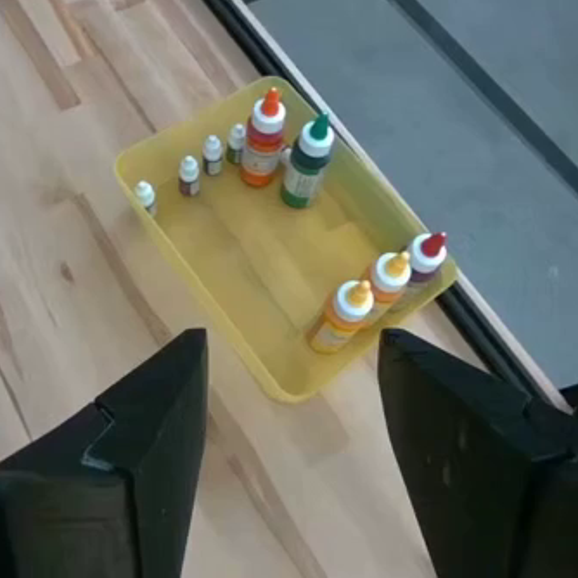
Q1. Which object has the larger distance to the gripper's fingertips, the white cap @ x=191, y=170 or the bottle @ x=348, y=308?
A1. The white cap.

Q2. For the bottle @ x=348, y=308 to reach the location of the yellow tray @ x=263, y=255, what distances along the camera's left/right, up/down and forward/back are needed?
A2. 5.8 cm left, 4.0 cm up, 11.9 cm forward.

